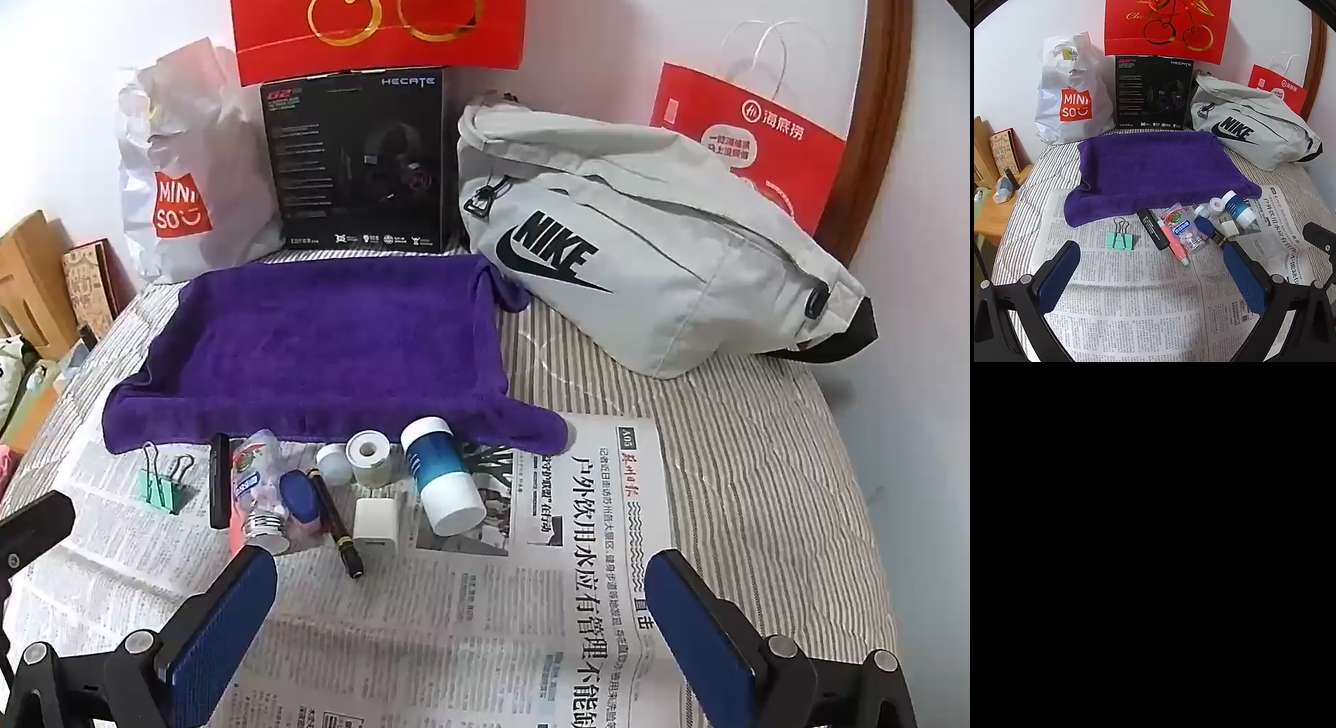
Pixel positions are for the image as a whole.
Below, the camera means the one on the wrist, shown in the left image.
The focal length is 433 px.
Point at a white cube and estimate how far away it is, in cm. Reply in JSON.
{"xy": [375, 522], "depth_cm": 25.6}
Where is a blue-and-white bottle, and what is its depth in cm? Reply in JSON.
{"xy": [442, 476], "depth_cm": 26.5}
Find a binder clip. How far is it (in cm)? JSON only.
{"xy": [160, 484], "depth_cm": 27.0}
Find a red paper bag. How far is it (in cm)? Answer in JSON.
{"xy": [748, 137], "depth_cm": 30.5}
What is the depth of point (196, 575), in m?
0.242
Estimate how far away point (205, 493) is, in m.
0.287
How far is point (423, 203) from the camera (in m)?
0.449
